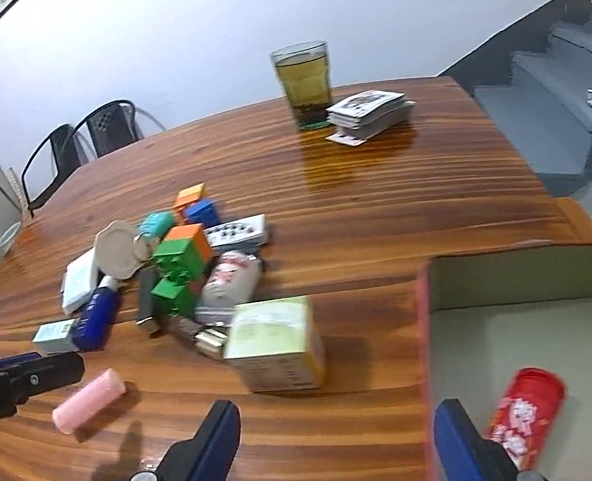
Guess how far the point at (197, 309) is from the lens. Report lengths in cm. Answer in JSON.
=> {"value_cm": 30.0}
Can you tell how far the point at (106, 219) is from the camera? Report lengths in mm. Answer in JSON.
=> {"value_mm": 552}
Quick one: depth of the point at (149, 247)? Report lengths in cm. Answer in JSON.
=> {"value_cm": 40.3}
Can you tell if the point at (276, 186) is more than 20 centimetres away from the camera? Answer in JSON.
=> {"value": true}
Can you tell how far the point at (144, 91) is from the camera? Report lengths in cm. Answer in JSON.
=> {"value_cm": 203.1}
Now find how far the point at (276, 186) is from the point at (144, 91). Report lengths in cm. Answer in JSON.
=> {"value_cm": 201.6}
